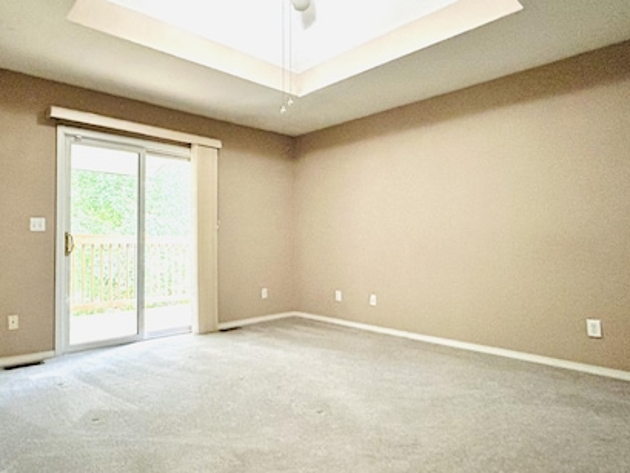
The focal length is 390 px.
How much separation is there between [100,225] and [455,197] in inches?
134

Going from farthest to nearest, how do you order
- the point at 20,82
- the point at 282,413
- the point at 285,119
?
1. the point at 285,119
2. the point at 20,82
3. the point at 282,413

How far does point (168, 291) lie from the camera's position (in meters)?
4.26

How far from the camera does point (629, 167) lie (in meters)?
3.10

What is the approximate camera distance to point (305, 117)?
4.55 meters

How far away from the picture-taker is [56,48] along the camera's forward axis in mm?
2643

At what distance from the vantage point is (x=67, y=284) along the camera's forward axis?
320cm

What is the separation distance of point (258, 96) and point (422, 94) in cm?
161

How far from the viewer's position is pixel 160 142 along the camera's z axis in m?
3.91

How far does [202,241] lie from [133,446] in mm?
2574

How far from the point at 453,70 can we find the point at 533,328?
88.2 inches

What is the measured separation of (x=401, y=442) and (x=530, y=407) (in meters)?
0.99

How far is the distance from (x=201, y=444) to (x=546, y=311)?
2.90m

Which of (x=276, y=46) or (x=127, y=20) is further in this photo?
(x=276, y=46)

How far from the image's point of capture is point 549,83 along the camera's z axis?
3.42 m

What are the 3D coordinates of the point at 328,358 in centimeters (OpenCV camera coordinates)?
(9, 103, 339)

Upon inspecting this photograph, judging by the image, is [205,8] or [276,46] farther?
[276,46]

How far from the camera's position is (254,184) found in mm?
4852

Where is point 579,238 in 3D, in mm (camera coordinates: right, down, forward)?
(1988, 9, 3292)

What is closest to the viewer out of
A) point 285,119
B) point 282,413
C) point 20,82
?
point 282,413

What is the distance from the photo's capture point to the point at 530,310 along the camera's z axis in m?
3.52

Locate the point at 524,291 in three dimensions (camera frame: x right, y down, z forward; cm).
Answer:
(172, 46, 355)

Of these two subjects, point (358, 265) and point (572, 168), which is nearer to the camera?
point (572, 168)
